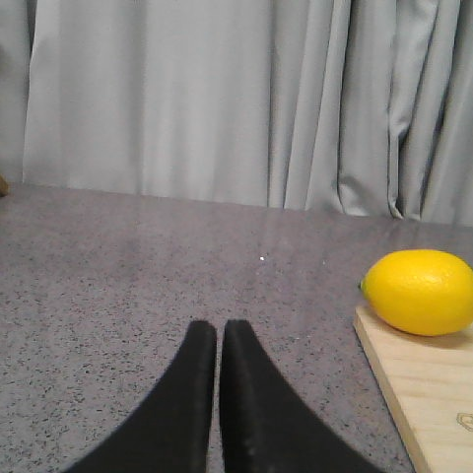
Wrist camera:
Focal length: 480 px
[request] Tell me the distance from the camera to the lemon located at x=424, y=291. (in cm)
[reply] 36
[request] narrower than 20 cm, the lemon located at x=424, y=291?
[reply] Yep.
